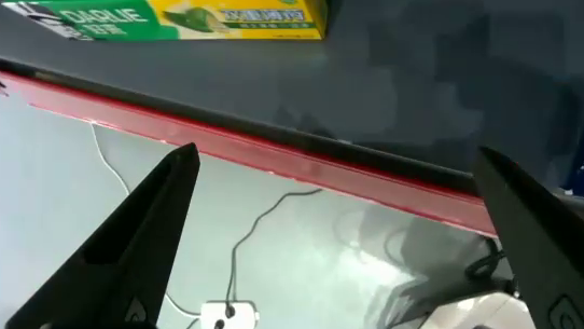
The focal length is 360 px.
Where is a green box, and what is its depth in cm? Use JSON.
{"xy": [171, 3], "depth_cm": 18.3}
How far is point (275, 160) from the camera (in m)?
0.224
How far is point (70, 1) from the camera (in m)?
0.194
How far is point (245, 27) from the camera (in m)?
0.200
